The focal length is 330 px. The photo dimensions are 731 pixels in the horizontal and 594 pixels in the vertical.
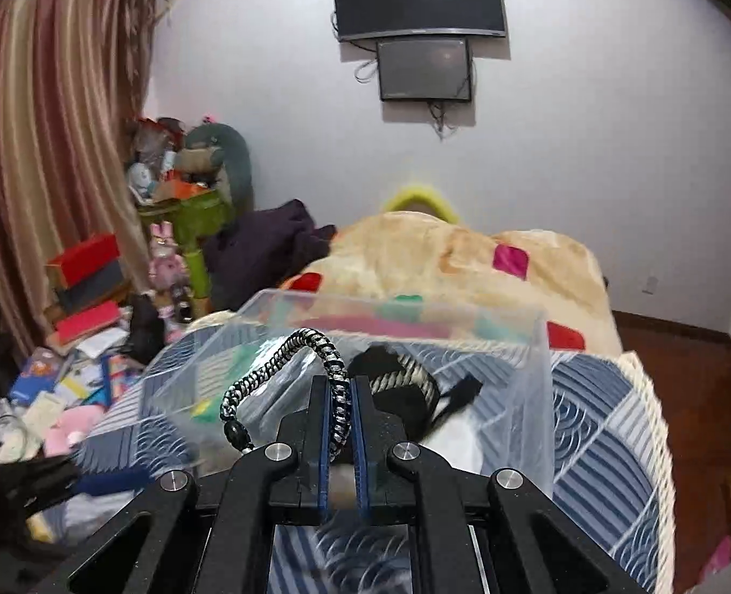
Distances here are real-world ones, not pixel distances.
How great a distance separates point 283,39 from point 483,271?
1.535 meters

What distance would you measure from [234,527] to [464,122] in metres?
1.543

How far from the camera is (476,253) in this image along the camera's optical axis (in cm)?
70.7

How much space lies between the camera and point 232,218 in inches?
65.19

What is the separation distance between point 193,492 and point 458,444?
5.21 inches

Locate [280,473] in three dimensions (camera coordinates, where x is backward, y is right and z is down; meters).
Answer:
(-0.068, -0.019, 0.041)

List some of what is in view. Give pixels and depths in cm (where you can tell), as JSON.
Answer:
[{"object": "black-and-white braided cord", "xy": [282, 357]}, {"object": "beige patchwork blanket", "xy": [452, 256], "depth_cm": 71.0}, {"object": "dark garment", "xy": [264, 250], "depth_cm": 71.8}, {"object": "box", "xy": [533, 407]}]

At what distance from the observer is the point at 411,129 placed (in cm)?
136.7

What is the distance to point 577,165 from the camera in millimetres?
1184

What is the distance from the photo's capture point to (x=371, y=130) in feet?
4.658

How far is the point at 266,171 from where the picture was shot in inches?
65.93

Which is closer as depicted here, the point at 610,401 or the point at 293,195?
the point at 610,401

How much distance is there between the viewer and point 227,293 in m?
0.736

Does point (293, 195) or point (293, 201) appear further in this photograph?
point (293, 195)

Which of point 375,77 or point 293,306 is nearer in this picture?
point 293,306

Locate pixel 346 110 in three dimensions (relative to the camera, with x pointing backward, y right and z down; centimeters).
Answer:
(-140.1, -7.2, -88.5)

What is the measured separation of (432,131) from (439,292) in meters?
1.045

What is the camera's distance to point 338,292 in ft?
2.204
